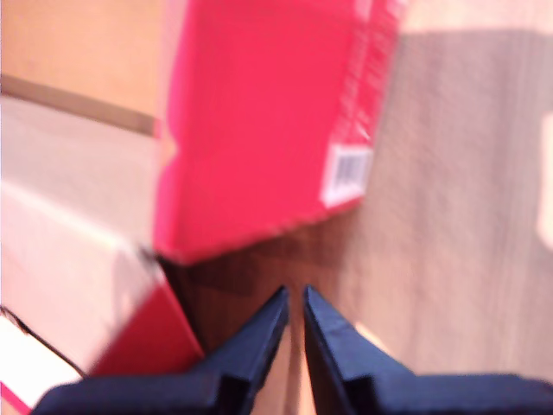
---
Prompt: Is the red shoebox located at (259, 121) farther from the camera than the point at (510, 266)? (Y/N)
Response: N.

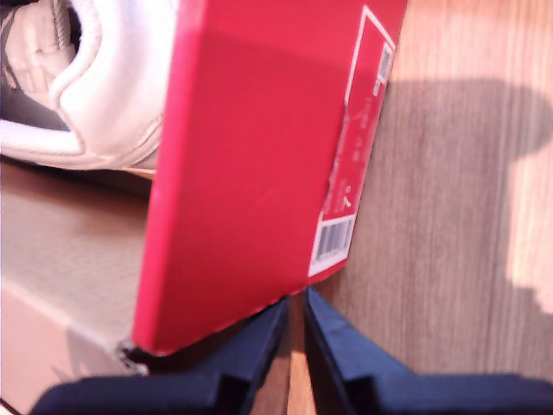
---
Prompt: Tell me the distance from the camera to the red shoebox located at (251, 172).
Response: The camera is separated from the red shoebox located at (251, 172) by 8.5 cm.

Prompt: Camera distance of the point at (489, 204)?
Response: The distance between the camera and the point at (489, 204) comes out to 13.1 cm.

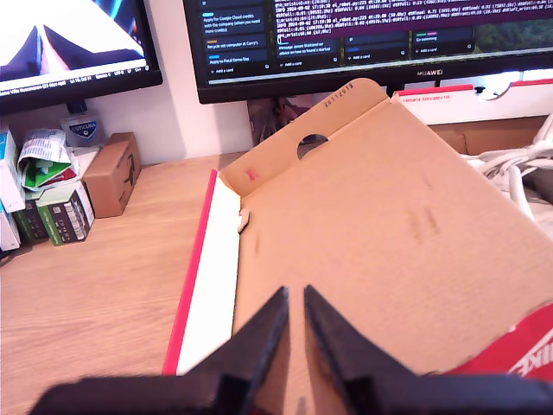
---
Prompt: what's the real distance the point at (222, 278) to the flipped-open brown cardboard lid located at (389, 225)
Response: The distance from the point at (222, 278) to the flipped-open brown cardboard lid located at (389, 225) is 13.6 cm.

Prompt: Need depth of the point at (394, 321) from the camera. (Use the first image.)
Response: The point at (394, 321) is at a depth of 15.7 cm.

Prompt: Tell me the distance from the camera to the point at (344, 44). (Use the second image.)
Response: The image puts the point at (344, 44) at a depth of 9.9 cm.

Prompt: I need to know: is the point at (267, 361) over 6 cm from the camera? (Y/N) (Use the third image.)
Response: Y.

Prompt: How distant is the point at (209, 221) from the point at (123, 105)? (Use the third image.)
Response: The 3D distance between the point at (123, 105) and the point at (209, 221) comes to 29.6 cm.

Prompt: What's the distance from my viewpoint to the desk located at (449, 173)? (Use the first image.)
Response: The camera sees the desk located at (449, 173) at a depth of 13.8 cm.

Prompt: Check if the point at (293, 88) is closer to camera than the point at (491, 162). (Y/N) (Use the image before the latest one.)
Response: Y.

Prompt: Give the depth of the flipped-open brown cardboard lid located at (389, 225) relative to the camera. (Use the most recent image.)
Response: The flipped-open brown cardboard lid located at (389, 225) has a depth from the camera of 25.6 cm.

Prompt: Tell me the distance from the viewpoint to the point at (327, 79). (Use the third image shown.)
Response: In camera coordinates, the point at (327, 79) has a depth of 46.6 cm.

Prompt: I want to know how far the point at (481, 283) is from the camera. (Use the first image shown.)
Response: Along the camera's viewing axis, the point at (481, 283) is 13.9 cm out.

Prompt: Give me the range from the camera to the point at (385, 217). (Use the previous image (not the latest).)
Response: Seen from the camera, the point at (385, 217) lies at a depth of 14.8 cm.

